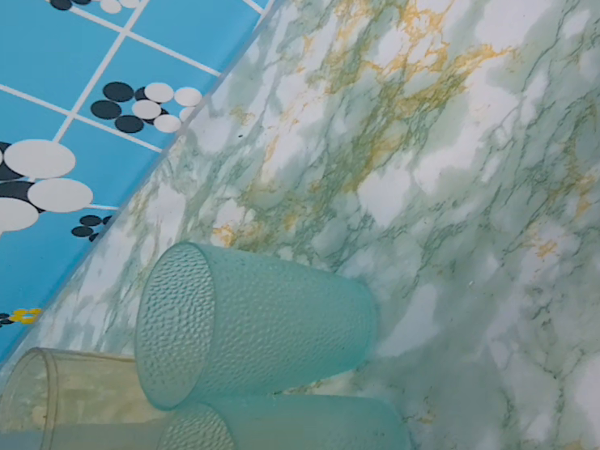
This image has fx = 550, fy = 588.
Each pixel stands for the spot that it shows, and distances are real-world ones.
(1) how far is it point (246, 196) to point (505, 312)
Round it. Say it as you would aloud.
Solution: eleven inches
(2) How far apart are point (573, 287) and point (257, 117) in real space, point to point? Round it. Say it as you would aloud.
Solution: thirteen inches
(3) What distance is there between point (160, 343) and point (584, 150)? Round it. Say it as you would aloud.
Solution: ten inches
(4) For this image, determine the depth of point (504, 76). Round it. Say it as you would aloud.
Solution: twelve inches
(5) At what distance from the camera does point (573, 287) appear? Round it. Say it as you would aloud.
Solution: ten inches
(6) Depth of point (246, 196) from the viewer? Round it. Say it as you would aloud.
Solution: twenty inches
